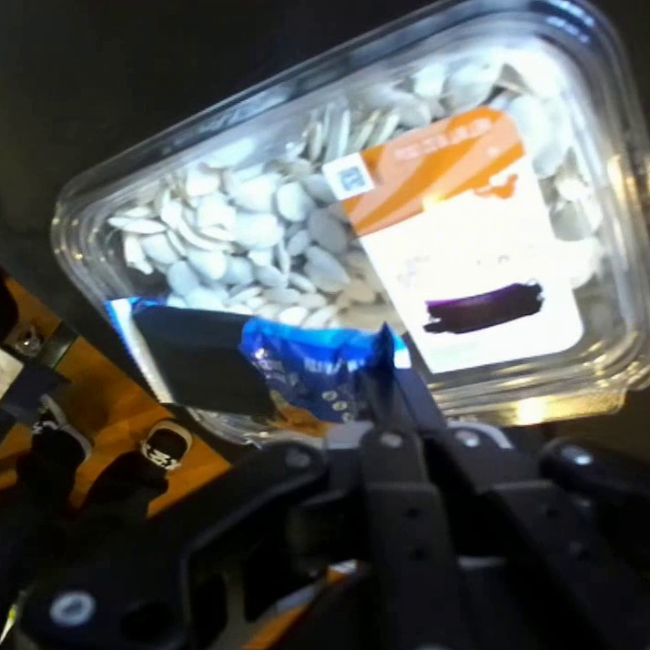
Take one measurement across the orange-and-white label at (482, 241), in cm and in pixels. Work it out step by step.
Real span ≈ 5.0 cm
Opposite edges: (382, 280), (549, 217)
Apparent span = √((549 − 382)² + (280 − 217)²) = 178 px
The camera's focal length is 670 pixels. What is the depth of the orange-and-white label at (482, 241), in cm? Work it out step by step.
Distance from the camera = focal length × real span ÷ apparent span = 670 × 5.0 ÷ 178 = 18.8 cm
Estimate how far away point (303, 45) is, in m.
0.24
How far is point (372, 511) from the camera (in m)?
0.10
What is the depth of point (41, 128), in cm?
28.9
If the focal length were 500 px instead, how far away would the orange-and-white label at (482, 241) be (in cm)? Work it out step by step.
Distance from the camera = focal length × real span ÷ apparent span = 500 × 5.0 ÷ 178 = 14.0 cm
